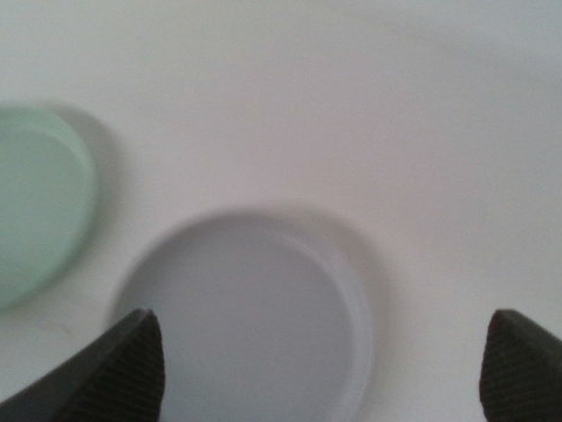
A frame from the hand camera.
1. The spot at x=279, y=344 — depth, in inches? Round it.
15 inches
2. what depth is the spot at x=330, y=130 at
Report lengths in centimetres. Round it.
45 centimetres
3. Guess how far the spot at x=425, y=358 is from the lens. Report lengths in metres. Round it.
0.36 metres
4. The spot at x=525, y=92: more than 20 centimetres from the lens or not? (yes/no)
Yes
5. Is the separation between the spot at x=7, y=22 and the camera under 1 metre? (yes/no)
Yes
